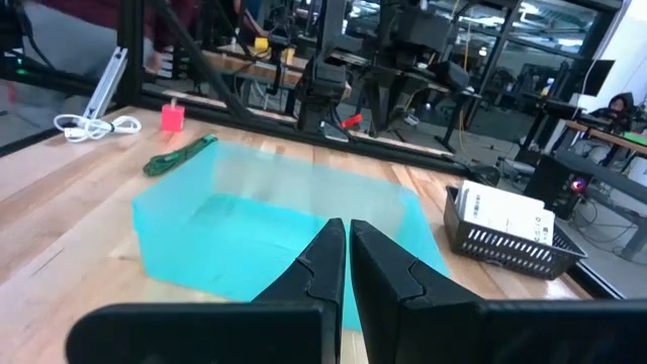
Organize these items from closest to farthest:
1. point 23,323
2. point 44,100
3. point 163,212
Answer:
point 23,323, point 163,212, point 44,100

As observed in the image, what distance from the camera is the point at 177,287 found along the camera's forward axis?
273 millimetres

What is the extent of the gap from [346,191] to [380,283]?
34.1 centimetres

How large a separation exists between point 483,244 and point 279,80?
1345mm

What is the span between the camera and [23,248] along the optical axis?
0.890ft

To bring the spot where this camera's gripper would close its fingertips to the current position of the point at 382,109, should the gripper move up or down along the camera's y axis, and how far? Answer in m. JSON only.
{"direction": "up", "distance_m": 0.107}

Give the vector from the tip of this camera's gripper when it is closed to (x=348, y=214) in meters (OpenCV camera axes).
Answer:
(0.023, 0.026, 0.315)

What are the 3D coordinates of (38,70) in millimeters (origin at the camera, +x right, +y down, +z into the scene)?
(-555, -215, 640)

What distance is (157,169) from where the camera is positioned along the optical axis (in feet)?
1.40

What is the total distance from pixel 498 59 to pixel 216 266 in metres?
5.17

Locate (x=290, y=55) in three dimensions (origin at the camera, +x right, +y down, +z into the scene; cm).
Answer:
(-16.1, -63.9, 168.6)

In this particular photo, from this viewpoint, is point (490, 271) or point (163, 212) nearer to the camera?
point (163, 212)

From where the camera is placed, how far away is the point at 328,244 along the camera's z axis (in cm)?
8.5

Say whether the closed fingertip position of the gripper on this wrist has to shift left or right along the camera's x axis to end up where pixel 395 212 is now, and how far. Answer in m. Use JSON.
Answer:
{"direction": "right", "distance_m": 0.082}

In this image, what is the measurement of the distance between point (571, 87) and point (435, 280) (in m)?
4.53

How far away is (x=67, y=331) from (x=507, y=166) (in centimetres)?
431.8

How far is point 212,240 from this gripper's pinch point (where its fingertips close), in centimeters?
16.8

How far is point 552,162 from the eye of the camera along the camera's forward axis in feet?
10.24

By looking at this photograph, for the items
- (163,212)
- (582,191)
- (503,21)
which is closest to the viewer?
(163,212)

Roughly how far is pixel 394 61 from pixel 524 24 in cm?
505.3

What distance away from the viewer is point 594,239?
2788mm

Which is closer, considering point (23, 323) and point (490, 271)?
point (23, 323)

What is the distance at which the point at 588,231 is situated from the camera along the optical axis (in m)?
2.92

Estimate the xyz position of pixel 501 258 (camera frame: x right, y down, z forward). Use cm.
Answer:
(22.6, 9.8, 41.0)

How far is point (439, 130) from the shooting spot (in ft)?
15.15

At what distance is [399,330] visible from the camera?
0.206 ft

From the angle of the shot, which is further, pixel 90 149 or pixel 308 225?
pixel 90 149
